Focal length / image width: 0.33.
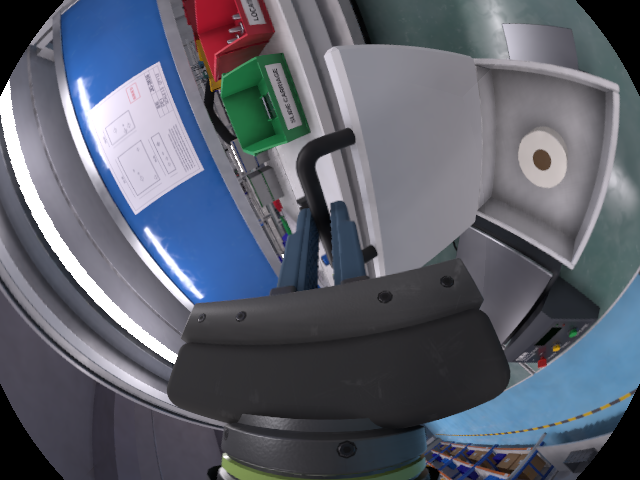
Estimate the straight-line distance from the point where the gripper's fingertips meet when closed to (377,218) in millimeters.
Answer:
40

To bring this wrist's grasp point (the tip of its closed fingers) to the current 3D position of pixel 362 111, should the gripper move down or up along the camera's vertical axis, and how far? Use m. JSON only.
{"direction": "up", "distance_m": 0.060}

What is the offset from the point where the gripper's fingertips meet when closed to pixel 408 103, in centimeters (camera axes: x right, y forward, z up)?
(5.9, -3.5, 7.9)

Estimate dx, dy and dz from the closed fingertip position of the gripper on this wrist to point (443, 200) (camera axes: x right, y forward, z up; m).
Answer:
(0.120, 0.030, 0.022)

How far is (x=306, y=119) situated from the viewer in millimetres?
266

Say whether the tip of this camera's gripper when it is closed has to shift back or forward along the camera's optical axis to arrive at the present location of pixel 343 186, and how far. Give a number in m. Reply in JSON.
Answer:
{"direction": "forward", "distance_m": 0.148}

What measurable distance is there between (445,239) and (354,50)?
0.702ft

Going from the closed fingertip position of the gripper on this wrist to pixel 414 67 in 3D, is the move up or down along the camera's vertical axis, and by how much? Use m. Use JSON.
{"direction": "up", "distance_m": 0.107}

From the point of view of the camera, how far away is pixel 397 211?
161 millimetres

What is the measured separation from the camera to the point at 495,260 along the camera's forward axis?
14.20 inches

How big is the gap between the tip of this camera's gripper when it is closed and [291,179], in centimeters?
39.7

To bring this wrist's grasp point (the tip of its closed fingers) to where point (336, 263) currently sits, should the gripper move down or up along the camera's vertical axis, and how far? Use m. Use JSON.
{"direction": "down", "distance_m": 0.028}

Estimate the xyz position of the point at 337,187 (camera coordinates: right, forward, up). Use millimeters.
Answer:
(26, 302, 77)

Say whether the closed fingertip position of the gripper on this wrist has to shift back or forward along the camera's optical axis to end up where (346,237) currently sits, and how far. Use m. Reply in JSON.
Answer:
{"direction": "back", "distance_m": 0.044}

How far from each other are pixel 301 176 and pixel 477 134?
0.206m

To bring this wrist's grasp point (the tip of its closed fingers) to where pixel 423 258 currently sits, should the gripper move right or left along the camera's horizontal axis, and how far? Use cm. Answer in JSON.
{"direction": "right", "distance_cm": 11.0}

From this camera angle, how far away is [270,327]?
0.063m

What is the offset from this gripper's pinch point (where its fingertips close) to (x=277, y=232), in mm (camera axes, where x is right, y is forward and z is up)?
(-1402, 6701, 229)

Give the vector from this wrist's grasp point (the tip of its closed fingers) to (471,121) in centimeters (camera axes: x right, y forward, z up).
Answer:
(15.3, 0.1, 10.5)

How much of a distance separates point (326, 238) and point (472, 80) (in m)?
0.222
